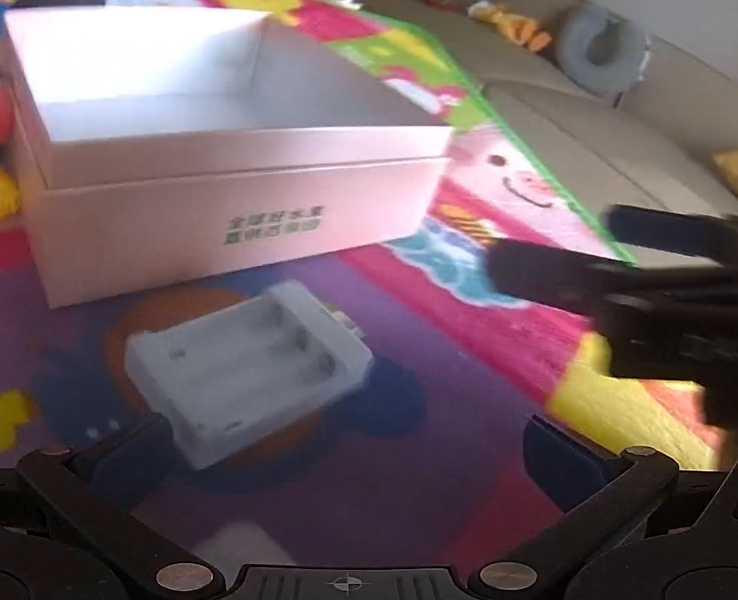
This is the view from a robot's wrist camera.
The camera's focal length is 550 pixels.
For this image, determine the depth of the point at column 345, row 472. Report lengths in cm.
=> It's 17.7 cm away.
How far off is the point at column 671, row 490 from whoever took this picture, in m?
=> That's 0.084 m.
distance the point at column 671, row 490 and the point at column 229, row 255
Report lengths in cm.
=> 18.2 cm or so.
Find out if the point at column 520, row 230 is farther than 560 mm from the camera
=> no
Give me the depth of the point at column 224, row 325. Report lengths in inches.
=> About 7.4 in.
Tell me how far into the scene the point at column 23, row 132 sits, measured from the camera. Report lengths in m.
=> Roughly 0.170 m.
